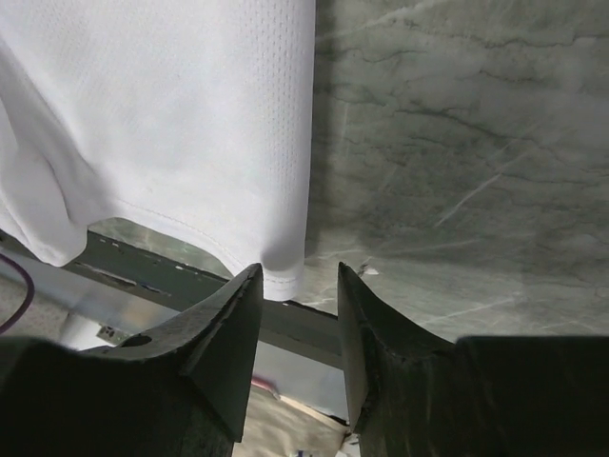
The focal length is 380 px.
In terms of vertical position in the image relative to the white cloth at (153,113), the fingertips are further down.
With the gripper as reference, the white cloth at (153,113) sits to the left.
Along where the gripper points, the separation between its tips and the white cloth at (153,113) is 2.4 cm.
